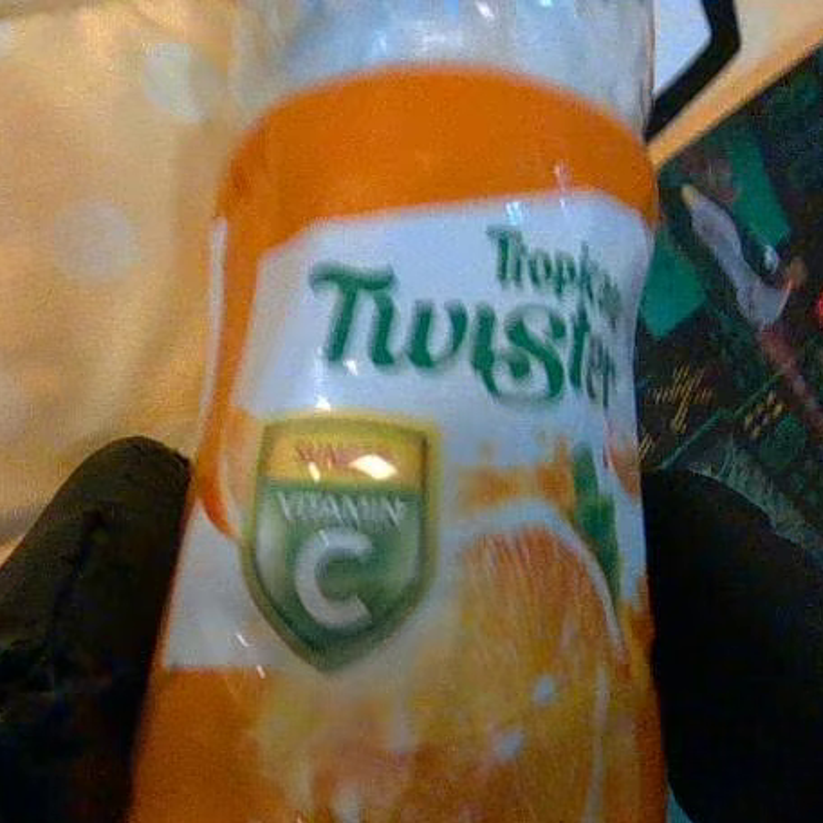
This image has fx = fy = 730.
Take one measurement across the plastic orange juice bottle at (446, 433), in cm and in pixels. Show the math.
True span ≈ 4.3 cm
Endpoints: (203, 433), (636, 433)
Apparent span = 636 − 203 = 433 px
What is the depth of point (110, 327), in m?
0.099
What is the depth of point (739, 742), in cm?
6.5
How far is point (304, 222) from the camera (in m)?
0.069
